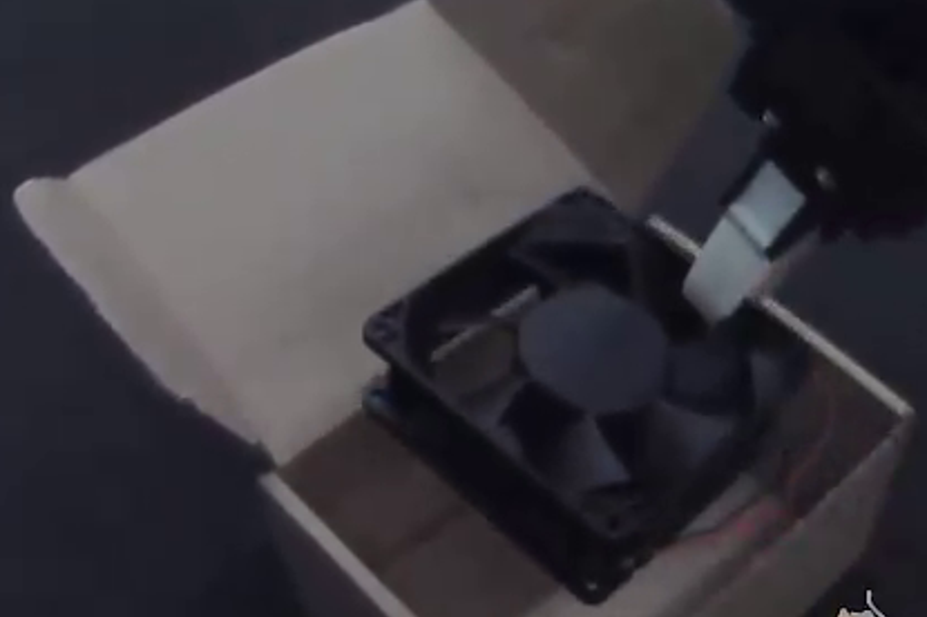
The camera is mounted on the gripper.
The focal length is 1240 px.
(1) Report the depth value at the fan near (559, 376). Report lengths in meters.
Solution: Depth: 0.343 meters.
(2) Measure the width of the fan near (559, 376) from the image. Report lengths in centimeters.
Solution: Roughly 10.4 centimeters.
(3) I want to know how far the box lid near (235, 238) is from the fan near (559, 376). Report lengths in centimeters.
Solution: roughly 12.4 centimeters
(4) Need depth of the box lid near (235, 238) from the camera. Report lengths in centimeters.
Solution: It's 40.2 centimeters away.
